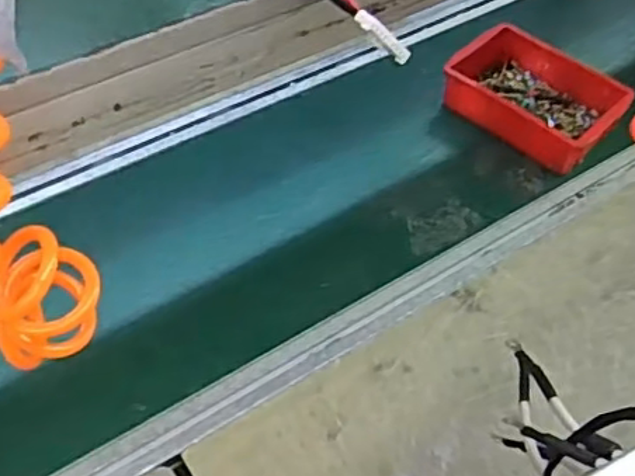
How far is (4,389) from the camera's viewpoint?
0.732 metres

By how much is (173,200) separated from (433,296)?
29.7cm

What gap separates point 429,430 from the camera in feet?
2.336

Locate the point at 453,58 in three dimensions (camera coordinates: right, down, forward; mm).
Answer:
(172, -227, 985)

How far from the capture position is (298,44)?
49.3cm

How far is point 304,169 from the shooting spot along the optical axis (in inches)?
34.66

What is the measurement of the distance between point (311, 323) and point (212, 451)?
154 mm

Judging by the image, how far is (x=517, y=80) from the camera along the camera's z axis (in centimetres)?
100.8

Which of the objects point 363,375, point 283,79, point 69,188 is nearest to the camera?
point 363,375

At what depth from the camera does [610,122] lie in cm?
94.0

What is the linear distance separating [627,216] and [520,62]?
0.873ft

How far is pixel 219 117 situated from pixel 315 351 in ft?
1.165

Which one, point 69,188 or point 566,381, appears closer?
point 566,381

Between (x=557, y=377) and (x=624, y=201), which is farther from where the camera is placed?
(x=624, y=201)

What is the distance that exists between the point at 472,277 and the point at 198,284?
286 millimetres

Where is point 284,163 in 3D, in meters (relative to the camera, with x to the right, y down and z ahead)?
(-0.037, -0.084, 0.884)

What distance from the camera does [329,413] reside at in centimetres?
72.3

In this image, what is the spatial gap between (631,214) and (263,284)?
42.7cm

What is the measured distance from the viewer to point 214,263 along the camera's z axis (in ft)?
2.681

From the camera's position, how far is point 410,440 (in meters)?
0.708

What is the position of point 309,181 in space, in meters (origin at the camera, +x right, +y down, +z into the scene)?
(-0.008, -0.062, 0.871)

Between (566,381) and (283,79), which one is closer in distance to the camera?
(566,381)

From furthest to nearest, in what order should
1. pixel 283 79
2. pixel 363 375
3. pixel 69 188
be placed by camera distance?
1. pixel 283 79
2. pixel 69 188
3. pixel 363 375
